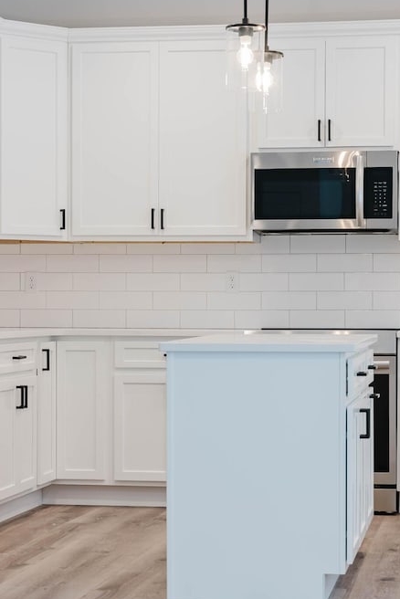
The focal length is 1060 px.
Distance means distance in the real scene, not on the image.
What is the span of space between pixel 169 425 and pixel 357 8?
3.12 m

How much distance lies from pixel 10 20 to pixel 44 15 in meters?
0.34

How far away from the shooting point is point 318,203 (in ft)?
17.7

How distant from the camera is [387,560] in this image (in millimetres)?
4208

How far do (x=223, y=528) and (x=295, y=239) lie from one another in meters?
2.54

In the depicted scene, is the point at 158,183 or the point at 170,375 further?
the point at 158,183

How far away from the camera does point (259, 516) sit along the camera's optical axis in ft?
11.4

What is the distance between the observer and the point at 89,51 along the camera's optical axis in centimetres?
561

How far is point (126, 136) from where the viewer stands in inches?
219

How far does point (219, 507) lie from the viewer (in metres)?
3.51

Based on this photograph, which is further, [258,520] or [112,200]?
[112,200]

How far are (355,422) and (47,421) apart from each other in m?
2.15

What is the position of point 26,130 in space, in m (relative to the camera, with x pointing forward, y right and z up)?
(5.45, -0.89, 0.87)

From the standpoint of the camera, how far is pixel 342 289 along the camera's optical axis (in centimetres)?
572

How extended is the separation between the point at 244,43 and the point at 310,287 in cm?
239

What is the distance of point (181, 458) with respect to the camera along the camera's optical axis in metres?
3.52

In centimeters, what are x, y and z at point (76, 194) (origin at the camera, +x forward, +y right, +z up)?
(558, -65, 55)

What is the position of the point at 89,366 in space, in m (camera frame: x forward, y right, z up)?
(5.45, -0.57, -0.35)

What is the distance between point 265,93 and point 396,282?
222 centimetres

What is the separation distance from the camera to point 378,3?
573 centimetres

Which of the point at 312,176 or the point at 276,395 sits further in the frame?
the point at 312,176
